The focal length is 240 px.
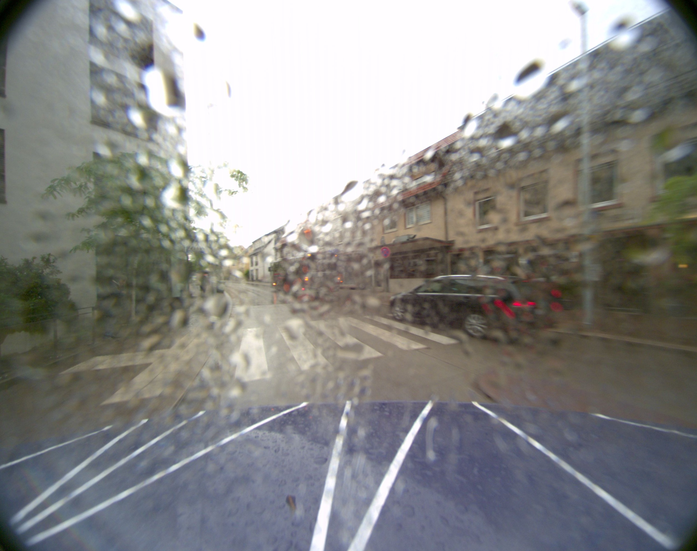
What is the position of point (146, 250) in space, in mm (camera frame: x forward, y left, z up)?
(10863, 9043, 1217)

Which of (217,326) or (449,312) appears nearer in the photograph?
(449,312)

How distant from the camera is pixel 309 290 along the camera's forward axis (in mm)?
15736

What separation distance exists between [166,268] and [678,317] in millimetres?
18475

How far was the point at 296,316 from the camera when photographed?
999cm

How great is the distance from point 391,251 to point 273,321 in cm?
950

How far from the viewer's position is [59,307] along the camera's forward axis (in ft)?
20.3

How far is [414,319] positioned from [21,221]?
1317 cm

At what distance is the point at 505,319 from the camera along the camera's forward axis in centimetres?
499

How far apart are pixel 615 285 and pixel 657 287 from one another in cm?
288

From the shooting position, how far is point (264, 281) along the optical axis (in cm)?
4565

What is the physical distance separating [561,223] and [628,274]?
22.3 feet

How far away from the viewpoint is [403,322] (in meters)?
7.65

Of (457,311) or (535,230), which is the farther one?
(535,230)

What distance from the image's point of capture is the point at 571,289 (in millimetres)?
8938

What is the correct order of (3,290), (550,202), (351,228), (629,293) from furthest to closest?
(351,228)
(629,293)
(550,202)
(3,290)

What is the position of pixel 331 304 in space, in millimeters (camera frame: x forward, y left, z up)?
(13738, 1050, -1450)

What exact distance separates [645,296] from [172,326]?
15444 mm

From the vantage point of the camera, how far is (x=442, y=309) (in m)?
6.35

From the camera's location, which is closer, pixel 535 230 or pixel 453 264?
pixel 535 230

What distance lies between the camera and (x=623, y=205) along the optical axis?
8.20m

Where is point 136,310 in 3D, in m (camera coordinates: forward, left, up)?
(8.56, 7.45, -1.13)

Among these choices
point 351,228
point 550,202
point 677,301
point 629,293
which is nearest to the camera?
point 677,301
